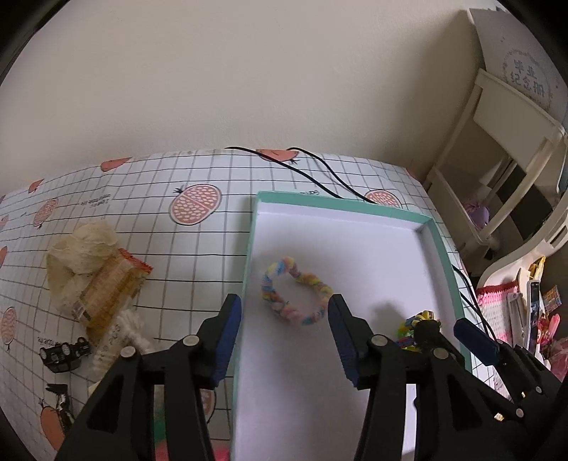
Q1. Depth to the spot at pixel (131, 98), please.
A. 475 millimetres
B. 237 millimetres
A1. B

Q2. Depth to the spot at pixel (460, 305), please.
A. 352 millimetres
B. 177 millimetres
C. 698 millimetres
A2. B

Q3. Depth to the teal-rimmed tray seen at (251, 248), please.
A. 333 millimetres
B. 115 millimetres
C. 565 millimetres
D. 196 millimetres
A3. D

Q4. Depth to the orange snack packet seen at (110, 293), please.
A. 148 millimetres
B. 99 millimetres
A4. A

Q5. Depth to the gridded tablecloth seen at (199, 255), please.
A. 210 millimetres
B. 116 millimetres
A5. A

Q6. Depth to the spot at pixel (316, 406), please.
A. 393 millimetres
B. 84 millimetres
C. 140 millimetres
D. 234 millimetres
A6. C

